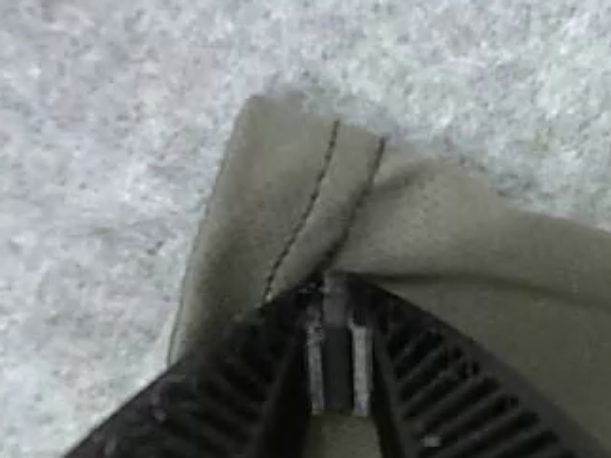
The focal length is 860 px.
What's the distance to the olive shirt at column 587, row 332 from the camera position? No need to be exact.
approx. 12 centimeters
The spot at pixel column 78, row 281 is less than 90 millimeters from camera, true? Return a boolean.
false
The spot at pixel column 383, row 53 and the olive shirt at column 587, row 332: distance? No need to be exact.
approx. 5 centimeters
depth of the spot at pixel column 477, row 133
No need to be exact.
approx. 12 centimeters
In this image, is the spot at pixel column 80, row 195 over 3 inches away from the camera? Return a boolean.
true
